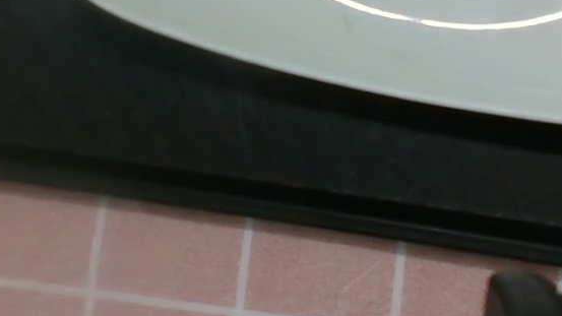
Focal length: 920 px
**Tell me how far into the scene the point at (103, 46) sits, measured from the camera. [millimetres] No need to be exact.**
302

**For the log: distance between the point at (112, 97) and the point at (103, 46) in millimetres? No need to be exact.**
17

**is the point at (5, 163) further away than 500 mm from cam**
No

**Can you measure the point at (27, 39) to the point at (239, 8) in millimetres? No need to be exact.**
74

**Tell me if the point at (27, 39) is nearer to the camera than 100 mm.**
No

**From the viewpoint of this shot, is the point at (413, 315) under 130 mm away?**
No

